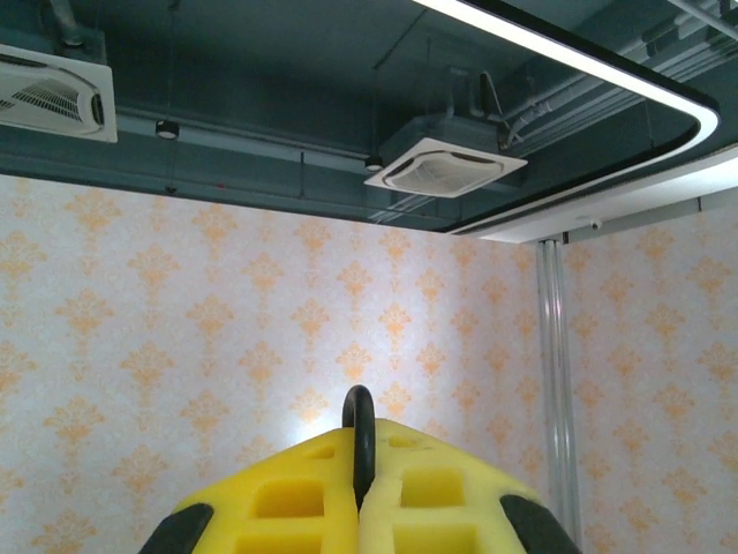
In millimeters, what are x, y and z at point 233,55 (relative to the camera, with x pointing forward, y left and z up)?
(2729, 787, 1345)

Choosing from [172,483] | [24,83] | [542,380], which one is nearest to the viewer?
[172,483]

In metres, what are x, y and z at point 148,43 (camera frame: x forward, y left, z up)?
(2.568, 1.230, 1.341)

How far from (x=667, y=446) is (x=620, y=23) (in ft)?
7.693

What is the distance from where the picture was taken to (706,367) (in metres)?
0.649

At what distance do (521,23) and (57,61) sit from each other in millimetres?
2075

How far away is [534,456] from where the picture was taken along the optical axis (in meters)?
0.824

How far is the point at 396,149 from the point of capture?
329.3 cm

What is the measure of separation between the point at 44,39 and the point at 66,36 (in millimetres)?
94

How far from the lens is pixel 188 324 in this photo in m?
0.584

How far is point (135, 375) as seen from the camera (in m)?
0.548

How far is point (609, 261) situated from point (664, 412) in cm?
25.6

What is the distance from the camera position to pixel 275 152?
11.324ft

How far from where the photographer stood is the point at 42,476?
0.493 m

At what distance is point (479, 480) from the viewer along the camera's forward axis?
6.7 cm

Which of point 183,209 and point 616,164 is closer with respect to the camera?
point 183,209

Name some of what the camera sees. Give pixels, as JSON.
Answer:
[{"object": "black cable", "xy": [359, 409]}]

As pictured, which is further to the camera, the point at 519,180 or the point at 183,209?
the point at 519,180
